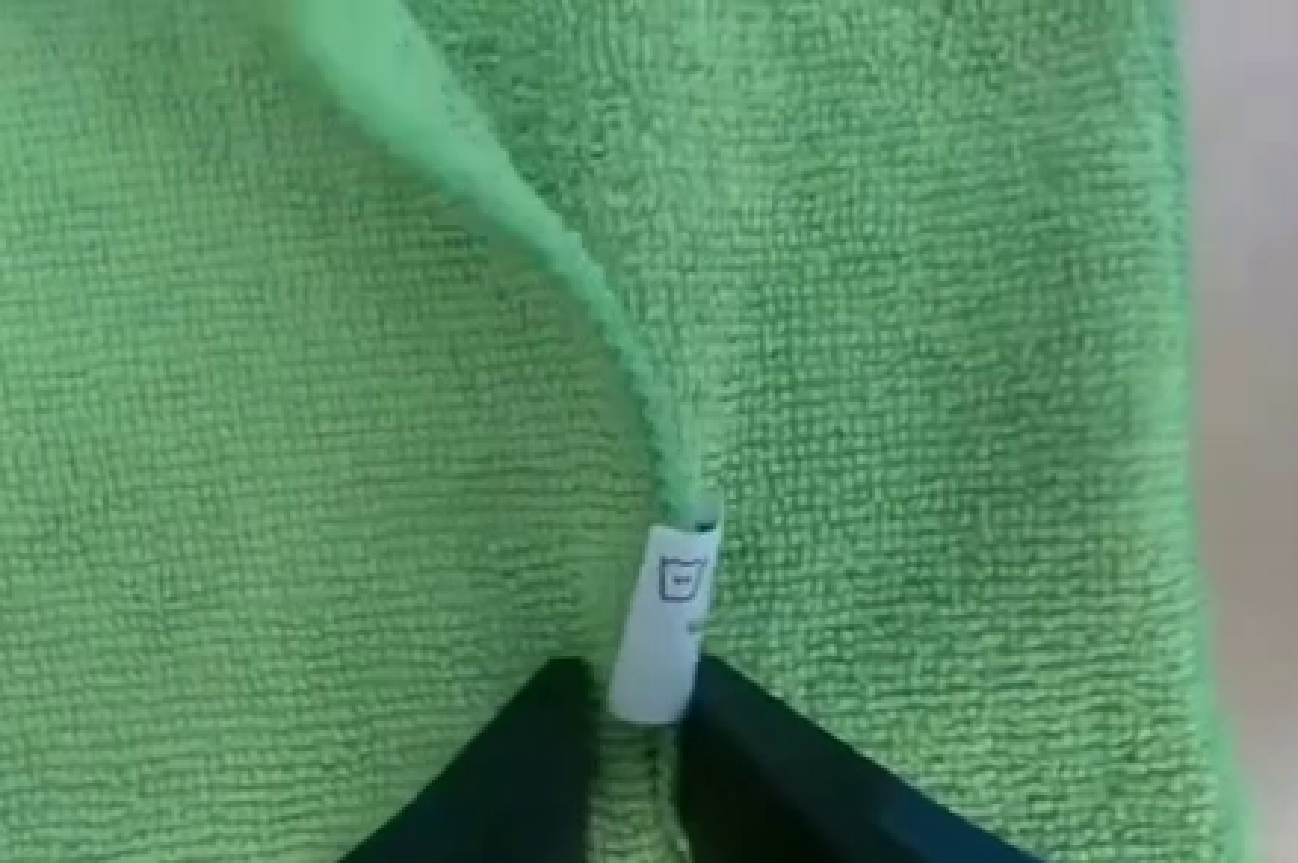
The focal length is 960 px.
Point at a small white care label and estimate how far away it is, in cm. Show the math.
Location: (675, 616)
Opposite edges: (642, 726), (684, 529)
Apparent size = sqrt((684 - 642)^2 + (726 - 529)^2) = 201 px
Real size: about 2.0 cm
Depth = focal length * real size / apparent size = 960 * 2.0 / 201 = 9.6 cm
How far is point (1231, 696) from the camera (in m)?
0.098
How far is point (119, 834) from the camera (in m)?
0.100
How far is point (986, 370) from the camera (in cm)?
9.7
